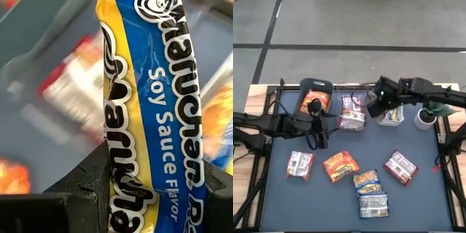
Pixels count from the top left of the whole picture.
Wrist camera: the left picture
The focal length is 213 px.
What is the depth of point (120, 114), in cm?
7.2
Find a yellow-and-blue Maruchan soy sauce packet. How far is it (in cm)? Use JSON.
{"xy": [145, 97], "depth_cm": 7.0}
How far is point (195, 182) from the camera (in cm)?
6.9
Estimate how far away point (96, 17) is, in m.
0.366
